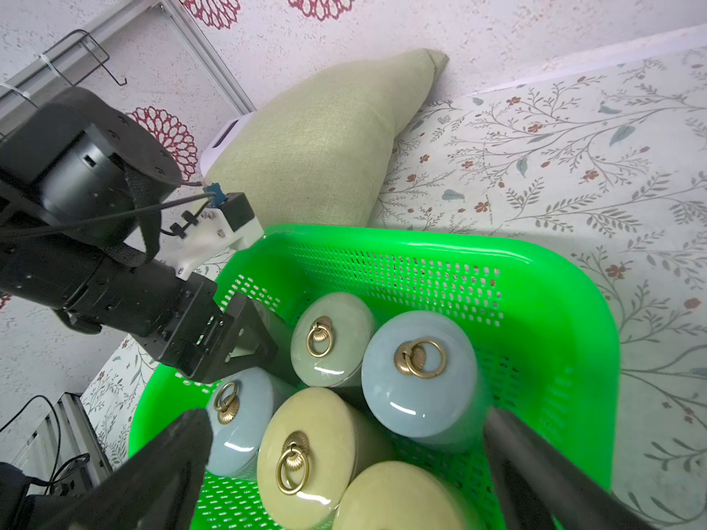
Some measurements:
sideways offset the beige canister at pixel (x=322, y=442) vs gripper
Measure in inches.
0.7 inches to the left
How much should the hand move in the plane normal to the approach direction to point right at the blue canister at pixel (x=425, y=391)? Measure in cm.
4.7 centimetres to the right and 6.1 centimetres down
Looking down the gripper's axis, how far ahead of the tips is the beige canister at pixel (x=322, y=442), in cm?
6.4 centimetres
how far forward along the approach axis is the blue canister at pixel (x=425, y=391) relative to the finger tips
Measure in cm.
6.7 centimetres
